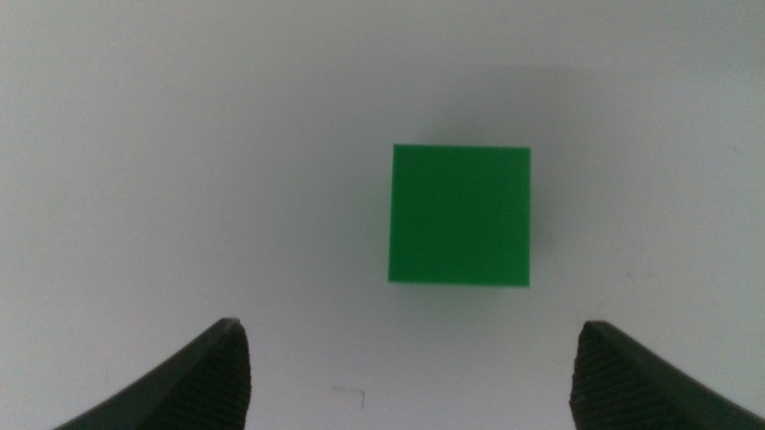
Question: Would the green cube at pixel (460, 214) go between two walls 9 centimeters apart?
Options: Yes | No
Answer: Yes

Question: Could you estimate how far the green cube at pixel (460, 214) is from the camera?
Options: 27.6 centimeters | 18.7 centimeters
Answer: 18.7 centimeters

